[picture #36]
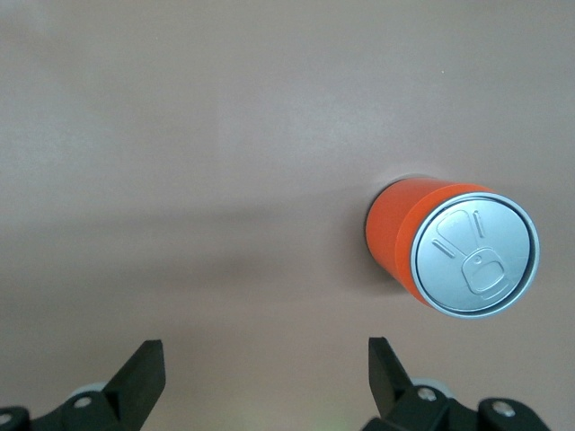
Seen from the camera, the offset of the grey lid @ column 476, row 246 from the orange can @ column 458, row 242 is 2.3 cm to the right, 0.5 cm down and 0.1 cm forward.
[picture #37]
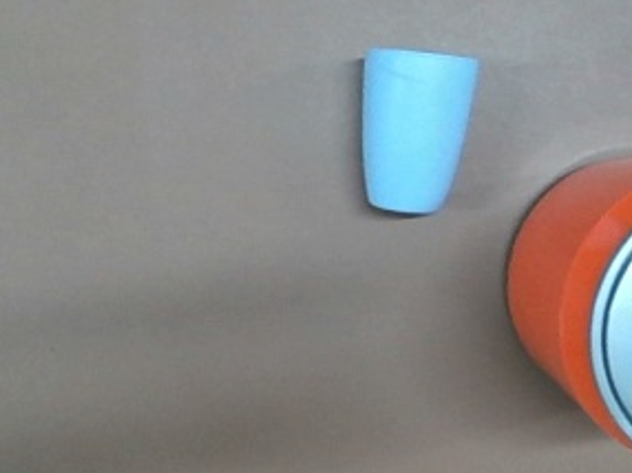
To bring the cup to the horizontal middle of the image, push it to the left.
